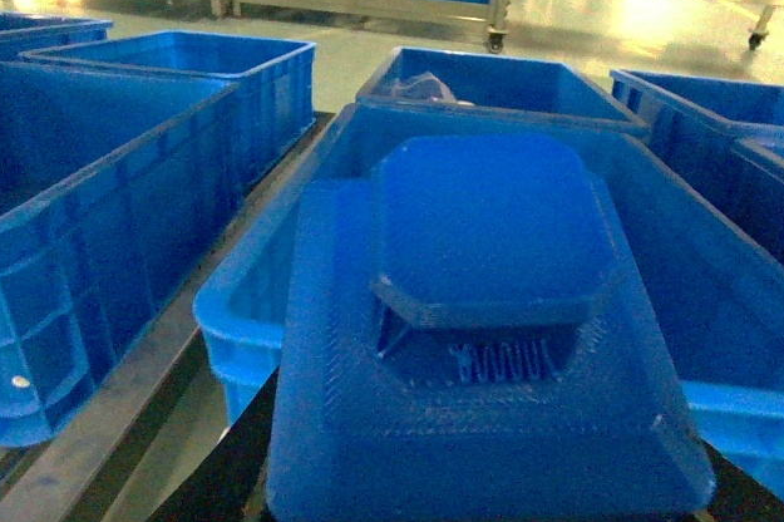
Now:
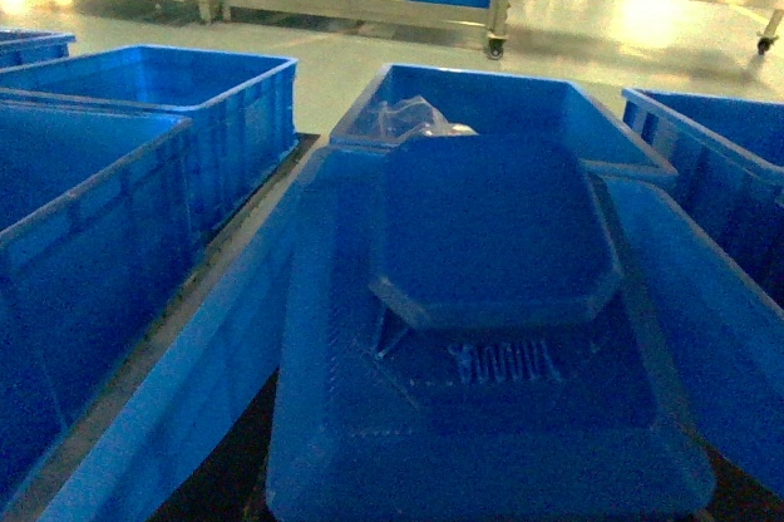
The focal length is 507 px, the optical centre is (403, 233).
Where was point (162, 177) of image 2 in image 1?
[217, 128]
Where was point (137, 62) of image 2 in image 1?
[170, 45]
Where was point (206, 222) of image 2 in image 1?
[244, 177]
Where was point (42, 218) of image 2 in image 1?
[144, 142]
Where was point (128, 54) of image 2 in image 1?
[163, 38]
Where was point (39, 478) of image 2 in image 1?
[142, 343]
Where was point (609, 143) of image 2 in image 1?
[592, 107]
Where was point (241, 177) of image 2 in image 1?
[271, 143]
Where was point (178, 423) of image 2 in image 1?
[276, 254]
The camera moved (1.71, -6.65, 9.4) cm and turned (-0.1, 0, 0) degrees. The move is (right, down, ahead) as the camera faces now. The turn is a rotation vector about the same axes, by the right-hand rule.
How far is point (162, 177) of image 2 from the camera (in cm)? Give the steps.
In image 1: (217, 128)
Lens distortion: small
With the camera's turn undone = (217, 128) rotated by (0.1, 0, 0) degrees = (217, 127)
Disparity in x = 217 - 162 = 55 px
Pixels from centre = 217 - 403 = -186 px
Depth = (focal length * move right - pixels from centre * move ahead) / disparity = (507 * 1.71 - (-186) * 9.4) / 55 = (866.97 - (-1748.4)) / 55 = 2615.37 / 55 = 47.6 cm
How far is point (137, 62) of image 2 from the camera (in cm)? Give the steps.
In image 1: (170, 45)
Lens distortion: small
With the camera's turn undone = (170, 45) rotated by (0.1, 0, 0) degrees = (170, 44)
Disparity in x = 170 - 137 = 33 px
Pixels from centre = 170 - 403 = -233 px
Depth = (focal length * move right - pixels from centre * move ahead) / disparity = (507 * 1.71 - (-233) * 9.4) / 33 = (866.97 - (-2190.2)) / 33 = 3057.17 / 33 = 92.6 cm
